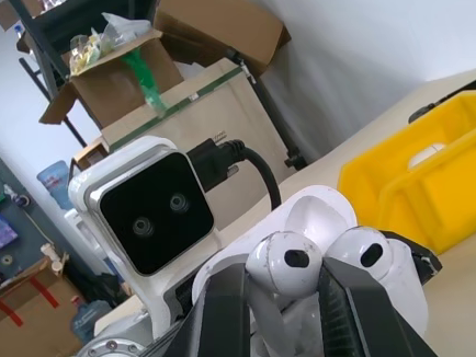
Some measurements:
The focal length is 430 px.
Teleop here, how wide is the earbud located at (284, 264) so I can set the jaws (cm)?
Just about 1.6 cm.

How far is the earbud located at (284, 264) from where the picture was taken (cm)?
Its depth is about 9.6 cm.

